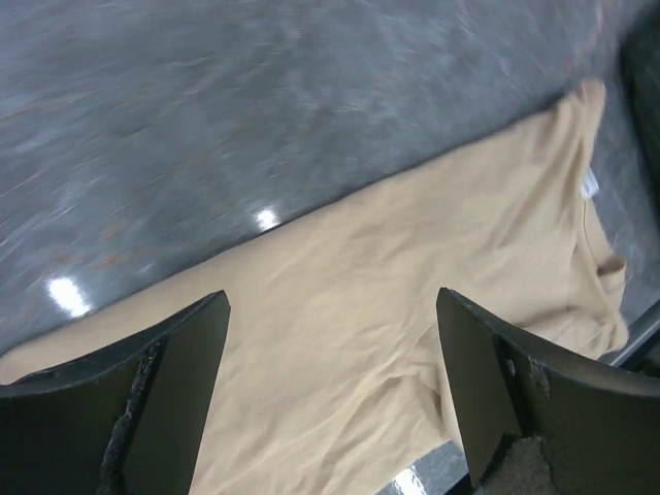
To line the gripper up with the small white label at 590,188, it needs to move 22.8 centimeters right.
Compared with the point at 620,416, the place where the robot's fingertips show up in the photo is higher.
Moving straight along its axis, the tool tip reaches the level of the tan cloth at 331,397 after 1.8 centimeters.
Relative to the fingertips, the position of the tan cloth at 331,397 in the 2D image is lower.
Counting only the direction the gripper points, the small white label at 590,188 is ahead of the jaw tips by 18.7 centimeters.
